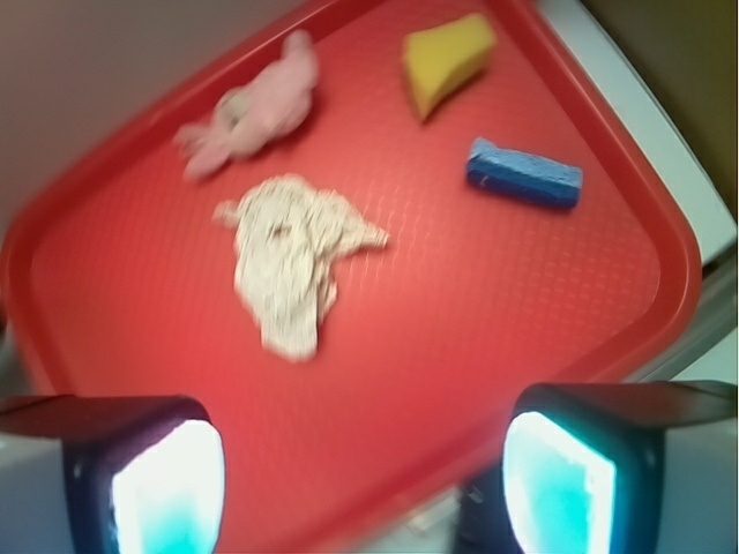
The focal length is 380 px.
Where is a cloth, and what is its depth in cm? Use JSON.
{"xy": [293, 227], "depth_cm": 21.6}
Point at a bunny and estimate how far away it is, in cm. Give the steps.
Pixel: (260, 112)
Endpoints: (185, 173), (317, 60)
Span in pixels = √((317 - 185)² + (173 - 60)²) = 174 px
Actual span ≈ 11.0 cm
Depth = focal length · actual span / span in pixels = 380 · 11.0 / 174 = 24.0 cm
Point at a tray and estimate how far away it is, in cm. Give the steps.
Pixel: (497, 294)
Endpoints: (206, 69), (474, 471)
Span in pixels = √((474 - 206)² + (471 - 69)²) = 483 px
Actual span ≈ 30.3 cm
Depth = focal length · actual span / span in pixels = 380 · 30.3 / 483 = 23.8 cm
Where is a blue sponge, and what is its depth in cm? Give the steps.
Pixel: (537, 179)
Endpoints: (469, 160), (580, 193)
Span in pixels = √((580 - 469)² + (193 - 160)²) = 116 px
Actual span ≈ 6.5 cm
Depth = focal length · actual span / span in pixels = 380 · 6.5 / 116 = 21.3 cm
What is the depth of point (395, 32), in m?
0.244
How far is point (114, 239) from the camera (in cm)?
25.1
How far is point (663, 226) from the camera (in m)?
0.213
